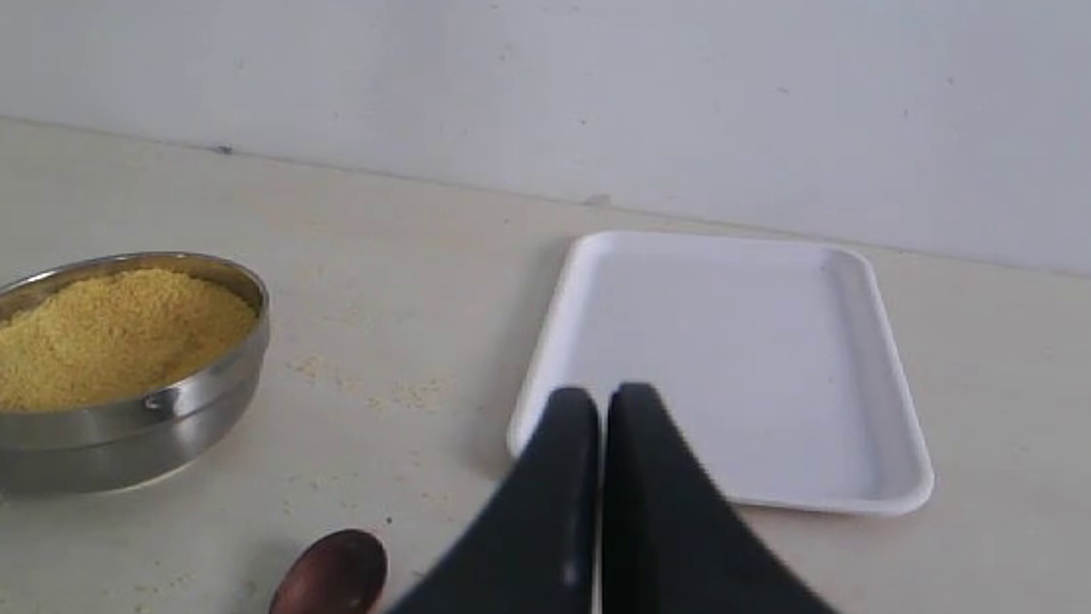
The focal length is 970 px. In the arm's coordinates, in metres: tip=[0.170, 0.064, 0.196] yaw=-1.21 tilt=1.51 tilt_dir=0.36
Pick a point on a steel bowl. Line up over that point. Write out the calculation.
Steel bowl: pixel (113, 444)
Where the gripper would land: below the image
Offset right in the image: about -0.197 m
Offset up in the image: about 0.227 m
Image right, in the arm's axes = (cos(yaw), sin(yaw)) = (cos(-1.21), sin(-1.21)) = (0.353, -0.936)
Image up, in the arm's axes = (-sin(yaw), cos(yaw)) = (0.936, 0.353)
Move = offset right * image right + offset up * image up = -0.197 * (0.353, -0.936) + 0.227 * (0.936, 0.353) = (0.143, 0.265) m
Goal = tip + move = (0.170, 0.064) + (0.143, 0.265) = (0.313, 0.329) m
Distance to move = sqrt(0.143^2 + 0.265^2) = 0.301 m
Lined up before moving (within 0.02 m)? 0.301 >= 0.02, so no
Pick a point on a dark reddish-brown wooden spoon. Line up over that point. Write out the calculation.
Dark reddish-brown wooden spoon: pixel (329, 591)
Where the gripper would land: below the image
Offset right in the image: about -0.105 m
Offset up in the image: about 0.186 m
Image right, in the arm's axes = (cos(yaw), sin(yaw)) = (cos(-1.21), sin(-1.21)) = (0.353, -0.936)
Image up, in the arm's axes = (-sin(yaw), cos(yaw)) = (0.936, 0.353)
Move = offset right * image right + offset up * image up = -0.105 * (0.353, -0.936) + 0.186 * (0.936, 0.353) = (0.137, 0.164) m
Goal = tip + move = (0.170, 0.064) + (0.137, 0.164) = (0.307, 0.228) m
Distance to move = sqrt(0.137^2 + 0.164^2) = 0.214 m
Lined up before moving (within 0.02 m)? 0.214 >= 0.02, so no
